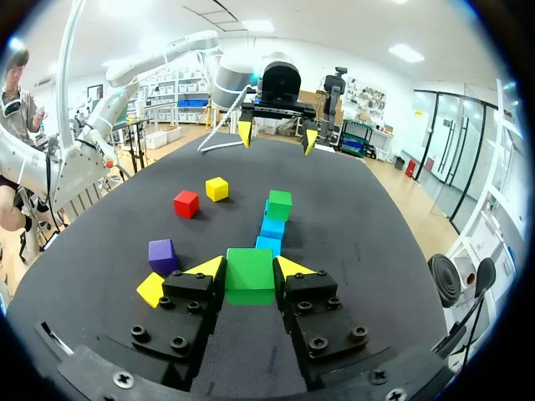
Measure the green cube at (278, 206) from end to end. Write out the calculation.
Physical span ≈ 4.0 cm
Endpoints: (277, 219), (281, 191)
Apparent span = √((281 - 277)² + (219 - 191)²) = 28 px
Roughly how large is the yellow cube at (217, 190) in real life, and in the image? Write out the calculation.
Physical span ≈ 3.7 cm
Endpoints: (214, 179), (220, 199)
Apparent span = √((220 - 214)² + (199 - 179)²) = 21 px
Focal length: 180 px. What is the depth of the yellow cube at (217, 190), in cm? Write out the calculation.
Depth = focal length × physical span / apparent span = 180 × 3.7 / 21 = 31.7 cm
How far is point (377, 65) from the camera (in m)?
2.66
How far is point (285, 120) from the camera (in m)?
3.82
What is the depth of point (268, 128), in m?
3.95
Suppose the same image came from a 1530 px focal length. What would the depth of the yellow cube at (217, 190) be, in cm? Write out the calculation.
Depth = focal length × physical span / apparent span = 1530 × 3.7 / 21 = 269.6 cm
